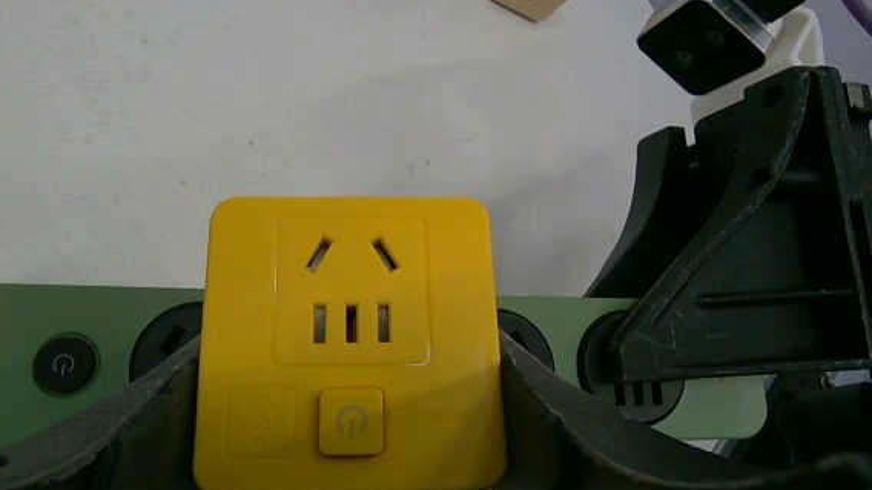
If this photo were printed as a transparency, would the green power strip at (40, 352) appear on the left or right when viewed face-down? right
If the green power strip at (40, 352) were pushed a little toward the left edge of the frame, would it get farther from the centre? yes
